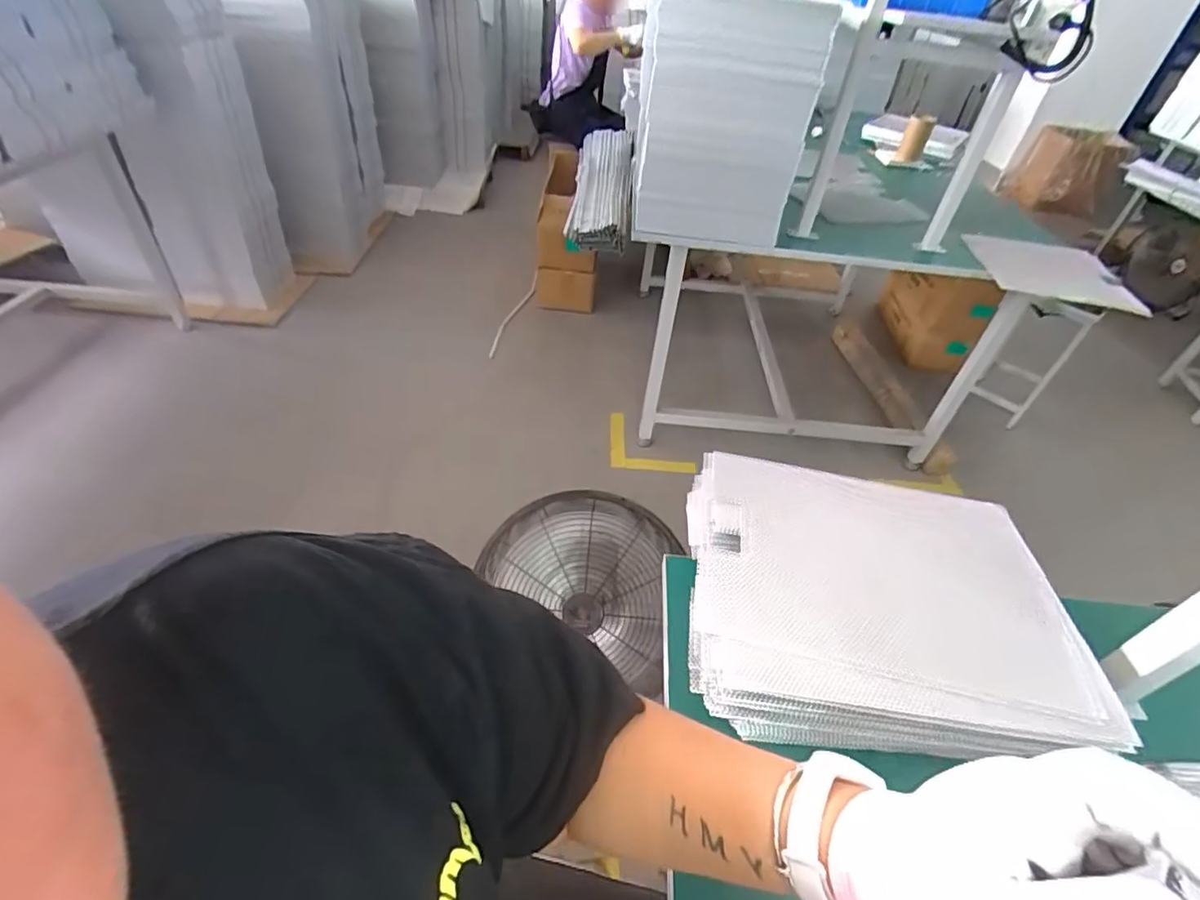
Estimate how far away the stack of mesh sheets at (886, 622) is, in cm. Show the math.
Endpoints: (688, 679), (1130, 720)
Actual size ≈ 44.4 cm
Apparent size = √((1130 - 688)² + (720 - 679)²) = 444 px
Focal length ≈ 560 px
Distance = focal length × actual size / apparent size = 560 × 44.4 / 444 = 56.0 cm
